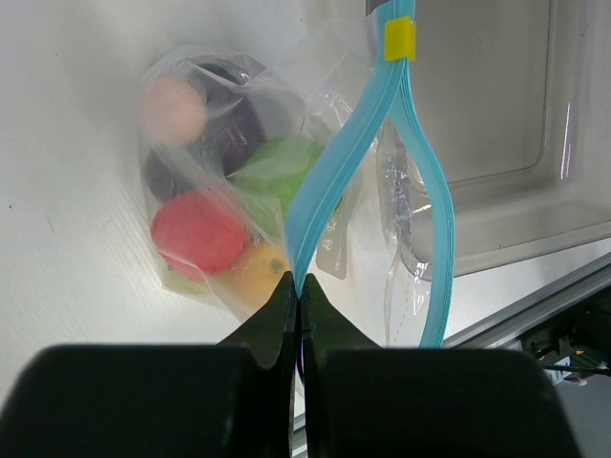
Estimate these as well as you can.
Prompt: Please report the distance between the lens and the surface at (560, 44). [m]
Response: 0.410 m.

Prompt: Depth-wise, the surface at (588, 57) or the surface at (484, 363): which comes first?
Response: The surface at (484, 363).

Prompt: The surface at (96, 56) or the surface at (361, 369): which one is nearer the camera?
Response: The surface at (361, 369).

